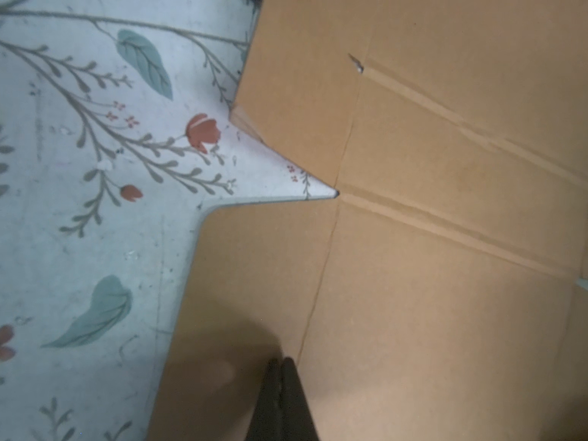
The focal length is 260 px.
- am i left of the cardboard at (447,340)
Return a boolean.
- True
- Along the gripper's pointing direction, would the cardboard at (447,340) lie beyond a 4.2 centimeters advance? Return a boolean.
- False
